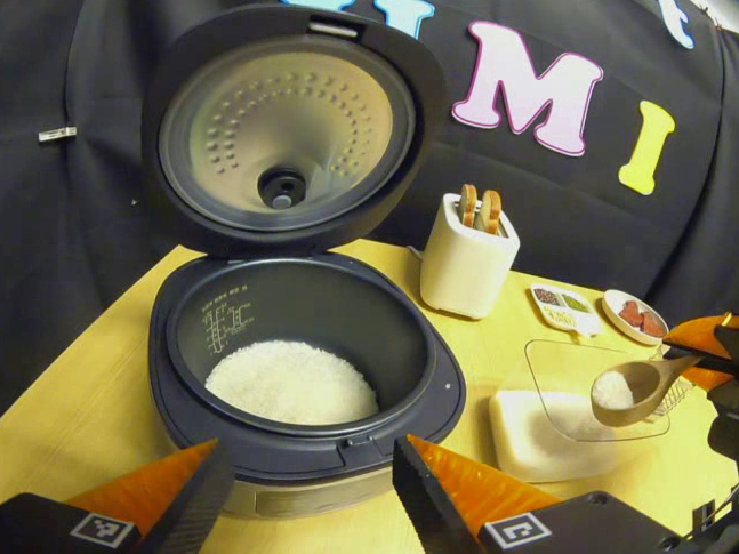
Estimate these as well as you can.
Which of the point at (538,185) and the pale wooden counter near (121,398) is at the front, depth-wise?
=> Pretty sure it's the pale wooden counter near (121,398).
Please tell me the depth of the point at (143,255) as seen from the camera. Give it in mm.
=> Roughly 847 millimetres from the viewpoint.
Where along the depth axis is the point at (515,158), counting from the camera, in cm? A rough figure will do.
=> I'd estimate 75 centimetres.
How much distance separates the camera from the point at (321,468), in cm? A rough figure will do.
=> About 18 centimetres.
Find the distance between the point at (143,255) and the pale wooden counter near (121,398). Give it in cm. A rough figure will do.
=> Roughly 67 centimetres in a straight line.
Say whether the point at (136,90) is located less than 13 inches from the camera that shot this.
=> No.
